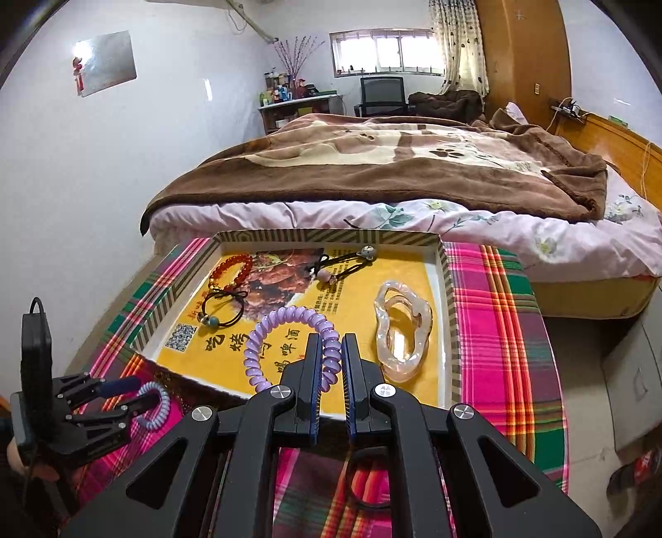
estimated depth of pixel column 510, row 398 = 0.162 metres
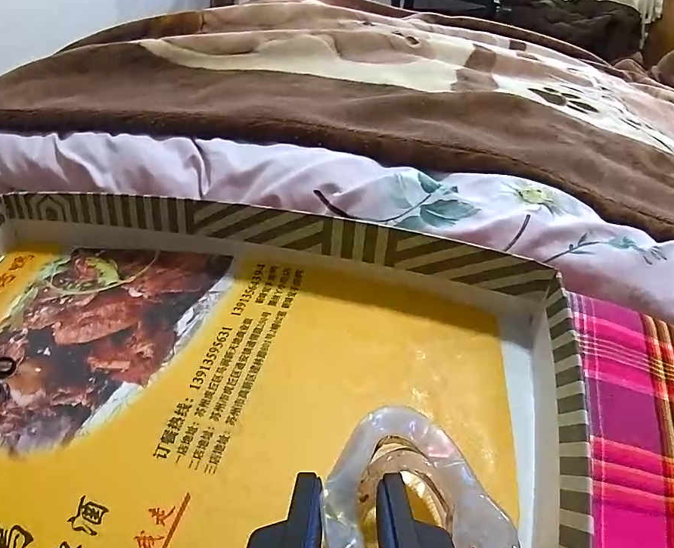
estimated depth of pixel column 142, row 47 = 0.655 metres
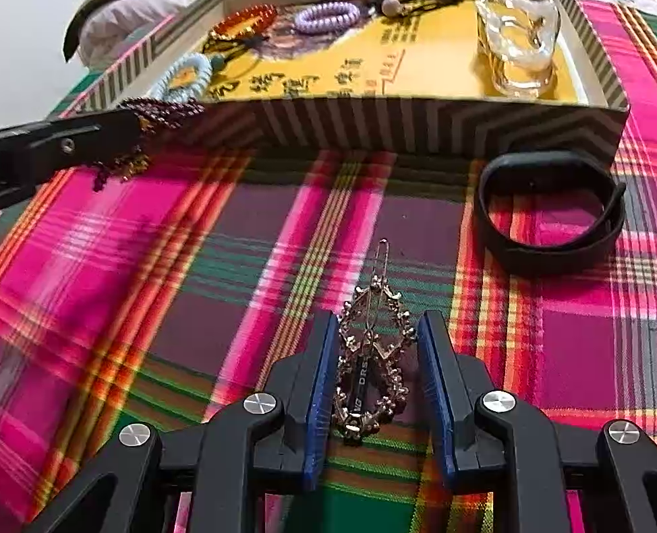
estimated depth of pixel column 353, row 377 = 0.126 metres
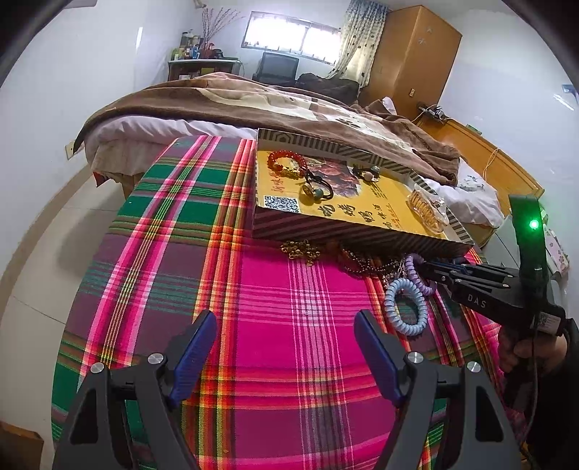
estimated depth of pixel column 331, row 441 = 0.098 metres
